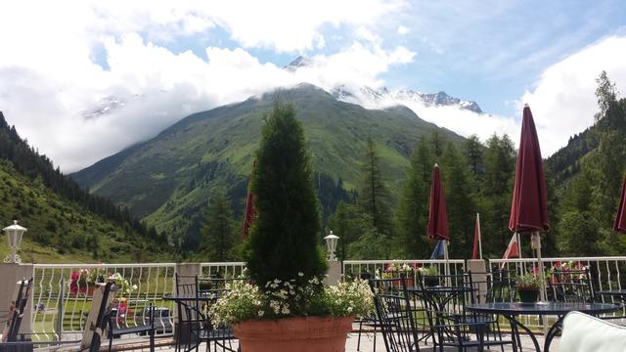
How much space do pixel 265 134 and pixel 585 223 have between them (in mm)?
31518

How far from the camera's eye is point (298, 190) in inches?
179

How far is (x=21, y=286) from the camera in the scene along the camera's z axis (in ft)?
13.8

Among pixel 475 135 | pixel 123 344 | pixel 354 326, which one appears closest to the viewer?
pixel 123 344

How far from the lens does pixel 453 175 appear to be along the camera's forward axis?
34812 millimetres

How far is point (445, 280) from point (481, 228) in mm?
25728

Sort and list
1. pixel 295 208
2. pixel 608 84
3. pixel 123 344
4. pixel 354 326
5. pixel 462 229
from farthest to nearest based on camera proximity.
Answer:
pixel 462 229 > pixel 608 84 > pixel 354 326 > pixel 123 344 > pixel 295 208

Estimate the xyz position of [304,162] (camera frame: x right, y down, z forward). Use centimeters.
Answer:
(-7, -11, 470)

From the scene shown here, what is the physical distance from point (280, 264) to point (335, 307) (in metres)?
0.55

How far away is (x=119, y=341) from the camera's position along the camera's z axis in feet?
25.2

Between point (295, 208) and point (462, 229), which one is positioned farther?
point (462, 229)

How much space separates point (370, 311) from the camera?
4711 mm

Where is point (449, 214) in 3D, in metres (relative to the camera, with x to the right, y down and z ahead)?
(8.67, 2.46, 34.44)

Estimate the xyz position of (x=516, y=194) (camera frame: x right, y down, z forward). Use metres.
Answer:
(2.03, 0.18, 5.39)

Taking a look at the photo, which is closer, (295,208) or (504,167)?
(295,208)

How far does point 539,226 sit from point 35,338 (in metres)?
6.46

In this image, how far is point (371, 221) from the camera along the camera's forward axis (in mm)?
38000

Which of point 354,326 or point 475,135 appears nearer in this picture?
point 354,326

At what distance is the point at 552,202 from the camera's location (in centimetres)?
3441

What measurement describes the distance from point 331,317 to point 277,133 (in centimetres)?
163

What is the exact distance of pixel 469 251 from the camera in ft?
110

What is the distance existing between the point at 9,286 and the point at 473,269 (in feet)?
21.0

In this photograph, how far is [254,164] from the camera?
4727 mm
